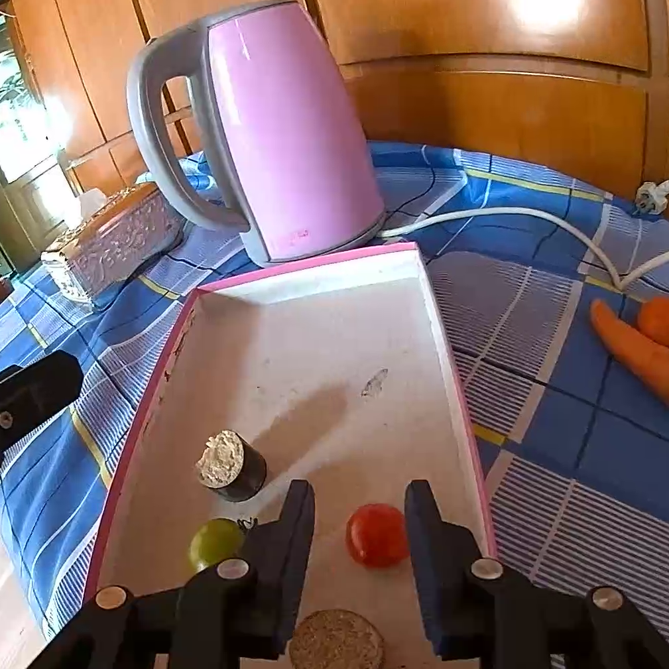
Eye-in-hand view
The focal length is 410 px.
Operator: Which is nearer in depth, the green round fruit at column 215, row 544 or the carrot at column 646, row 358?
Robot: green round fruit
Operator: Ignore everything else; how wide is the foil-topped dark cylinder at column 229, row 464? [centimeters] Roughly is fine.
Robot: 4
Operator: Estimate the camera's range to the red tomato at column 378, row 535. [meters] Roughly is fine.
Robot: 0.16
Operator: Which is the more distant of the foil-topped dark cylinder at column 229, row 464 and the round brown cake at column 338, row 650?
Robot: foil-topped dark cylinder
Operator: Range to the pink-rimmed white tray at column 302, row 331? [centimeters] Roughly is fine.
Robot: 29
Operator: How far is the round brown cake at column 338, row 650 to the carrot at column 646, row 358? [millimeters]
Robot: 222
